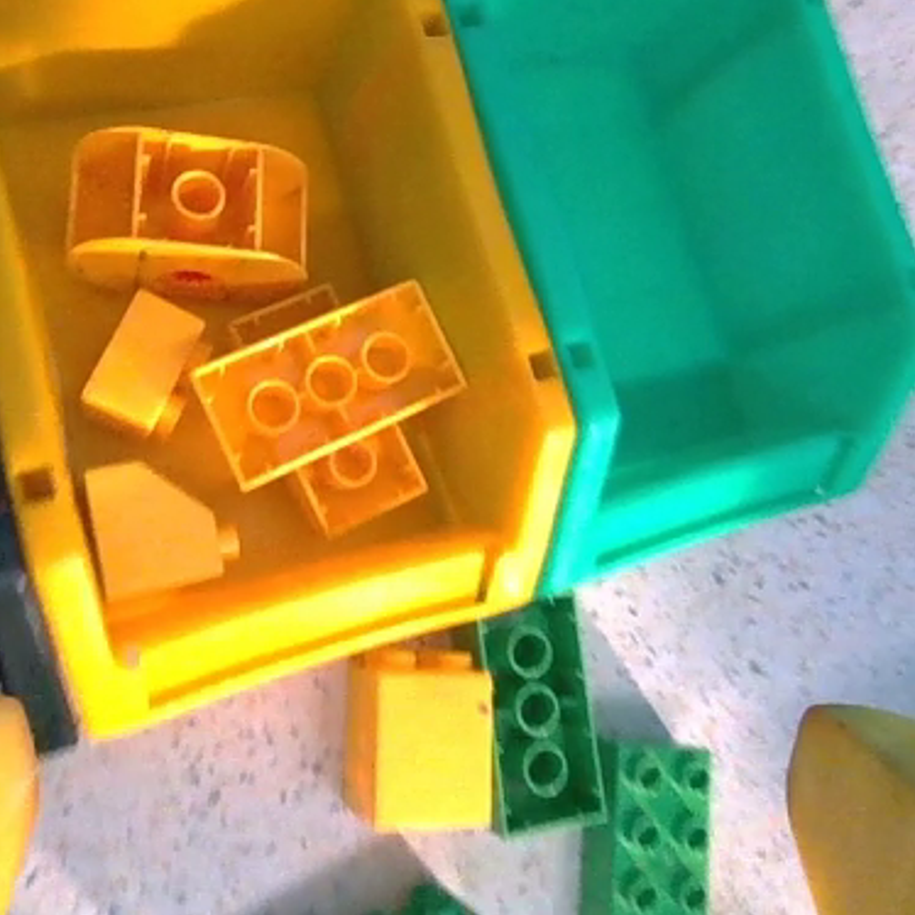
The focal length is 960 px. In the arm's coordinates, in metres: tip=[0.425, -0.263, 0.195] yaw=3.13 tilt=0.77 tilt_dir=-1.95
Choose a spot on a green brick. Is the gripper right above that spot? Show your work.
Green brick: pixel (529, 649)
Spot straight below the gripper: (211, 680)
Error right in the picture ≈ 0.093 m
Error up in the picture ≈ 0.008 m
Picture right, in the arm's axes = (cos(yaw), sin(yaw)) = (cos(3.13), sin(3.13)) = (-1.000, 0.012)
Picture up, in the arm's axes = (-sin(yaw), cos(yaw)) = (-0.012, -1.000)
Move = error right * picture right + error up * picture up = 0.093 * (-1.000, 0.012) + 0.008 * (-0.012, -1.000) = (-0.093, -0.007) m
New position = tip + move = (0.425, -0.263) + (-0.093, -0.007) = (0.332, -0.270) m
Distance to move = sqrt((-0.093)^2 + (-0.007)^2) = 0.093 m
Lined up (within 0.02 m)? 0.093 >= 0.02, so no
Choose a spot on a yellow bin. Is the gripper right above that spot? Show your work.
Yellow bin: pixel (285, 28)
Spot straight below the gripper: (211, 680)
Error right in the picture ≈ 0.008 m
Error up in the picture ≈ 0.171 m
Picture right, in the arm's axes = (cos(yaw), sin(yaw)) = (cos(3.13), sin(3.13)) = (-1.000, 0.012)
Picture up, in the arm's axes = (-sin(yaw), cos(yaw)) = (-0.012, -1.000)
Move = error right * picture right + error up * picture up = 0.008 * (-1.000, 0.012) + 0.171 * (-0.012, -1.000) = (-0.010, -0.171) m
New position = tip + move = (0.425, -0.263) + (-0.010, -0.171) = (0.415, -0.434) m
Distance to move = sqrt((-0.010)^2 + (-0.171)^2) = 0.171 m
Lined up (within 0.02 m)? 0.171 >= 0.02, so no
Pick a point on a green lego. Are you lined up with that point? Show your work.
Green lego: pixel (644, 859)
Spot straight below the gripper: (211, 680)
Error right in the picture ≈ 0.127 m
Error up in the picture ≈ -0.051 m
Picture right, in the arm's axes = (cos(yaw), sin(yaw)) = (cos(3.13), sin(3.13)) = (-1.000, 0.012)
Picture up, in the arm's axes = (-sin(yaw), cos(yaw)) = (-0.012, -1.000)
Move = error right * picture right + error up * picture up = 0.127 * (-1.000, 0.012) + (-0.051) * (-0.012, -1.000) = (-0.126, 0.053) m
New position = tip + move = (0.425, -0.263) + (-0.126, 0.053) = (0.299, -0.210) m
Distance to move = sqrt((-0.126)^2 + 0.053^2) = 0.137 m
Lined up (within 0.02 m)? 0.137 >= 0.02, so no
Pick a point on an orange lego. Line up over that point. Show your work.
Orange lego: pixel (373, 363)
Spot straight below the gripper: (211, 680)
Error right in the picture ≈ 0.036 m
Error up in the picture ≈ 0.079 m
Picture right, in the arm's axes = (cos(yaw), sin(yaw)) = (cos(3.13), sin(3.13)) = (-1.000, 0.012)
Picture up, in the arm's axes = (-sin(yaw), cos(yaw)) = (-0.012, -1.000)
Move = error right * picture right + error up * picture up = 0.036 * (-1.000, 0.012) + 0.079 * (-0.012, -1.000) = (-0.037, -0.079) m
New position = tip + move = (0.425, -0.263) + (-0.037, -0.079) = (0.388, -0.342) m
Distance to move = sqrt((-0.037)^2 + (-0.079)^2) = 0.087 m
Lined up already (within 0.02 m)? 0.087 >= 0.02, so no
